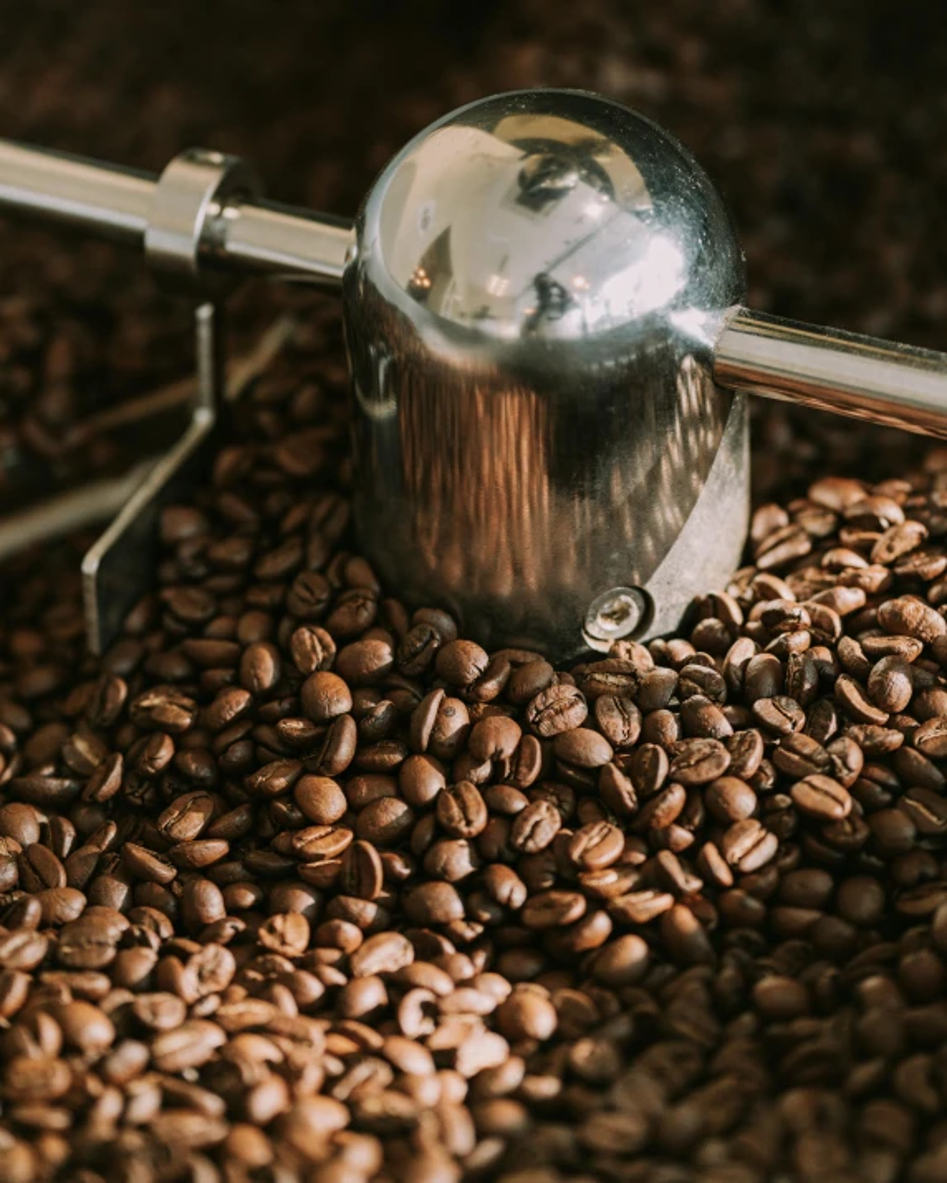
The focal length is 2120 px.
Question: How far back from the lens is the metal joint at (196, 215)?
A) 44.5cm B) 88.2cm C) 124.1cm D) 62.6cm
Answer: A) 44.5cm

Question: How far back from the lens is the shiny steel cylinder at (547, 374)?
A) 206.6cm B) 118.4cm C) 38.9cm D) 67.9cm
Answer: C) 38.9cm

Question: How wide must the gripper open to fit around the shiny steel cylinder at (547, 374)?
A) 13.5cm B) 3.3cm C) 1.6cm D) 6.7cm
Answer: D) 6.7cm

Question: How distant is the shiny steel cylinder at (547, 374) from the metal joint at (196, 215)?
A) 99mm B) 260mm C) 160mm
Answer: A) 99mm

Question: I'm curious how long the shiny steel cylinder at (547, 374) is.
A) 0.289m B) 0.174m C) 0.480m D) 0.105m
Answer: D) 0.105m

